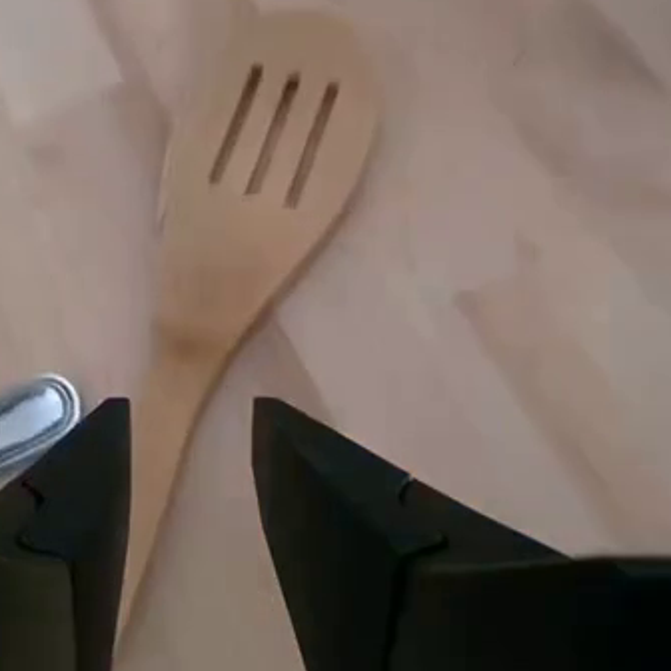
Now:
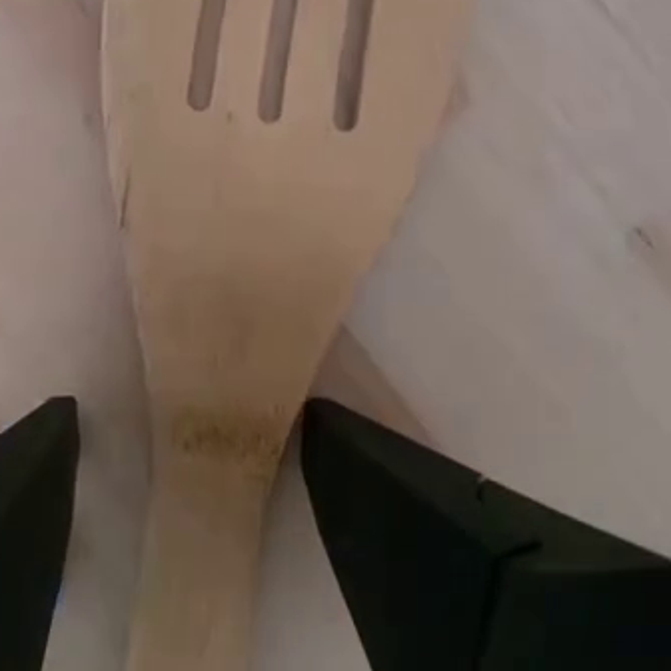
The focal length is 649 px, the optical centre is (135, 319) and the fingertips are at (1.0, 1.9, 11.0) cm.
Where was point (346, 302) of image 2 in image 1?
[271, 292]
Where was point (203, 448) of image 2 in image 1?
[179, 348]
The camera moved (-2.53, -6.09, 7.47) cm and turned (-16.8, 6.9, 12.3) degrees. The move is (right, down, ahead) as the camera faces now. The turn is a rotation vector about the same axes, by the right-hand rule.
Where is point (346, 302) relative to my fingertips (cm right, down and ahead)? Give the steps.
Same point in image 1: (271, 292)
Lens distortion: small
Corrected for the turn = (271, 292) rotated by (16.8, -6.9, -12.3) degrees = (167, 75)
Parallax in y = 75 - 302 = -227 px
Pixels from centre = 75 - 319 = -244 px
Depth = (focal length · move down - pixels from centre · move ahead) / parallax = (649 · (-6.09) - (-244) · 7.47) / (-227) = (-3952.41 - (-1822.68)) / (-227) = -2129.73 / (-227) = 9.4 cm
Right of the camera = (x - centre x) · depth / focal length = (346 - 135) · 9.4 / 649 = 3.1 cm
Down from the camera = (y - centre y) · depth / focal length = (302 - 319) · 9.4 / 649 = -0.2 cm
Offset = (right, down, depth) - fingertips = (3.1, -0.2, 9.4) - (1.0, 1.9, 11.0) = (2.1, -2.1, -1.6) cm
If I closed now, would that point be between the fingertips? no
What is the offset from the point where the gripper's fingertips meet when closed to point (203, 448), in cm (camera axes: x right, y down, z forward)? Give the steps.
Same point in image 1: (179, 348)
Lens distortion: small
Corrected for the turn = (179, 348) rotated by (16.8, -6.9, -12.3) degrees = (85, 154)
Parallax in y = 154 - 448 = -294 px
Pixels from centre = 154 - 319 = -165 px
Depth = (focal length · move down - pixels from centre · move ahead) / parallax = (649 · (-6.09) - (-165) · 7.47) / (-294) = (-3952.41 - (-1232.55)) / (-294) = -2719.86 / (-294) = 9.3 cm
Right of the camera = (x - centre x) · depth / focal length = (203 - 135) · 9.3 / 649 = 1.0 cm
Down from the camera = (y - centre y) · depth / focal length = (448 - 319) · 9.3 / 649 = 1.8 cm
Offset = (right, down, depth) - fingertips = (1.0, 1.8, 9.3) - (1.0, 1.9, 11.0) = (0.0, -0.1, -1.7) cm
If I closed now, would that point be between the fingertips? yes
